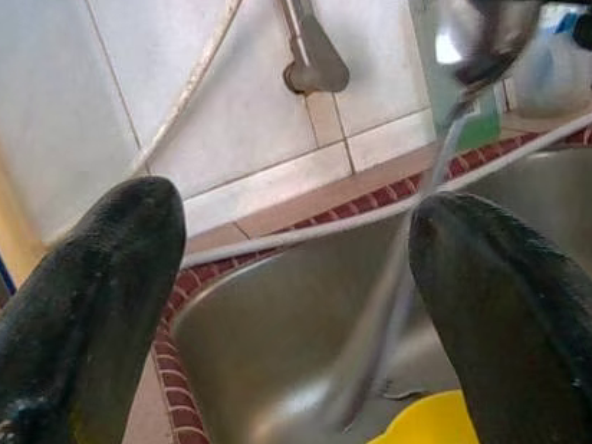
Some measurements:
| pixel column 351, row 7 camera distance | 54 cm |
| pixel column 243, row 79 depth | 51 cm |
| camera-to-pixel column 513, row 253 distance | 8 cm |
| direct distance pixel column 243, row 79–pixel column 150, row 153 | 11 cm |
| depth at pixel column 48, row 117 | 46 cm |
